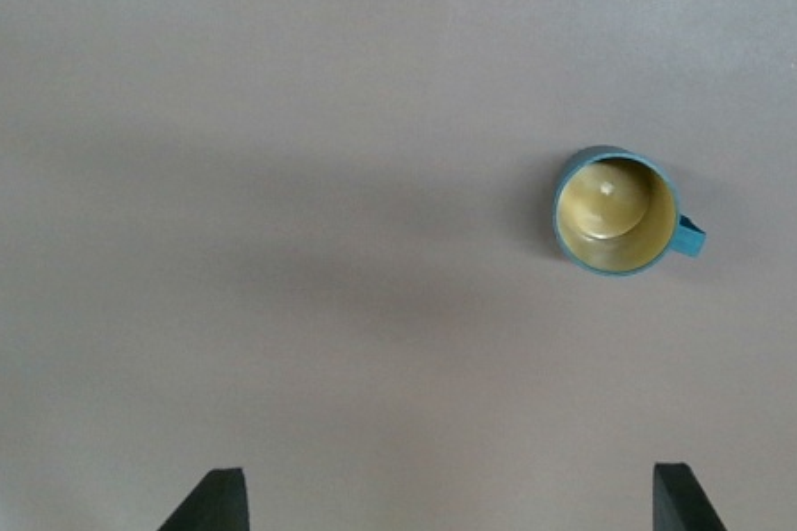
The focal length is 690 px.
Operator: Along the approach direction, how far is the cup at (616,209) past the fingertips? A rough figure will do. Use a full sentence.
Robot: The cup at (616,209) lies ahead of the gripper tips, along the gripper axis, by 38 cm.
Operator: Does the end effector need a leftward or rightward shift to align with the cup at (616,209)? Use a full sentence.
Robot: Relative to the end effector, the cup at (616,209) falls on the right.
